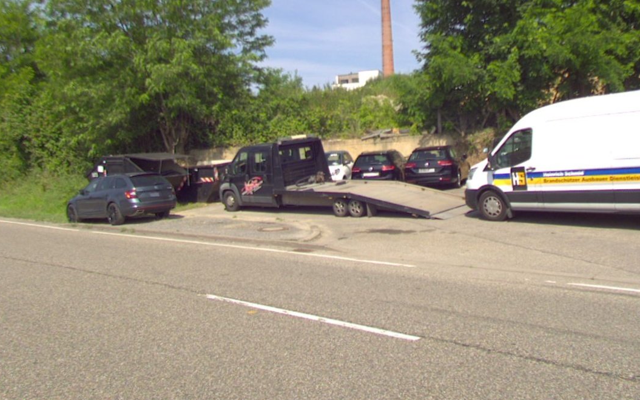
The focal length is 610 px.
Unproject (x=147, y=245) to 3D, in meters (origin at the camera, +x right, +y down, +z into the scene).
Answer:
(-3.75, 0.95, 13.31)

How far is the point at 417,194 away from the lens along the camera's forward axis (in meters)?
16.3

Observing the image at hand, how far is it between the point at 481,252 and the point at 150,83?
15747mm

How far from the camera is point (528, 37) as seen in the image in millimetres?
21756

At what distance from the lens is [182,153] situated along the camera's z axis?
2720cm

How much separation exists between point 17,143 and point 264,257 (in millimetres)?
23805

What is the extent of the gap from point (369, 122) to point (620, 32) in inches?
413

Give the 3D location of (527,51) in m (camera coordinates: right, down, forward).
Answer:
(7.52, -5.22, 21.54)

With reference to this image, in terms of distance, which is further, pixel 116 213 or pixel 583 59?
pixel 583 59

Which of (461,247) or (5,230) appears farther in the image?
(5,230)

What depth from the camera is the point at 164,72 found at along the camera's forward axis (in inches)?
856

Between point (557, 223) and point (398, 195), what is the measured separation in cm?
478

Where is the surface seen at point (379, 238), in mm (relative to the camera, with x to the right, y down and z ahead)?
(1211, 760, 12245)

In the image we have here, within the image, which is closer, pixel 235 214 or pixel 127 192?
pixel 127 192

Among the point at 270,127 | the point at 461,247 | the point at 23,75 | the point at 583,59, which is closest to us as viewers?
the point at 461,247

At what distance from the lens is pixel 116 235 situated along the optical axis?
1582 centimetres

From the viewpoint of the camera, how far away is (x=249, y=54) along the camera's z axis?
90.6 ft

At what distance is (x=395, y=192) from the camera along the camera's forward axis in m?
16.5

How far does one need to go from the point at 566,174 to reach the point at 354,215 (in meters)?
5.95

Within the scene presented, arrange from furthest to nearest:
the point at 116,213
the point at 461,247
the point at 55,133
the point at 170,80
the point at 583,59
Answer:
the point at 55,133, the point at 170,80, the point at 583,59, the point at 116,213, the point at 461,247

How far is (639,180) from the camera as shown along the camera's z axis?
34.6 feet

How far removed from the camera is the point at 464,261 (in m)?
9.70

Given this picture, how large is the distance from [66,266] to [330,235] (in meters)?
5.42
